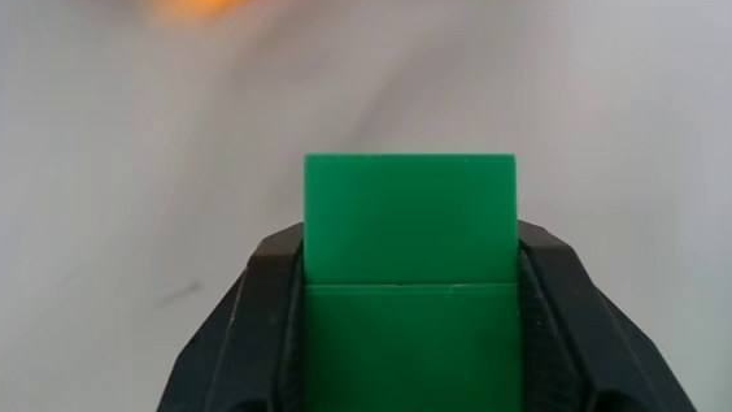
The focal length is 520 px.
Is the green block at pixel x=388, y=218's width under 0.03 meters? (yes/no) yes
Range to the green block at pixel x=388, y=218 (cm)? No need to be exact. 8 centimeters
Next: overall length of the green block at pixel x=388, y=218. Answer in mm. 32 millimeters
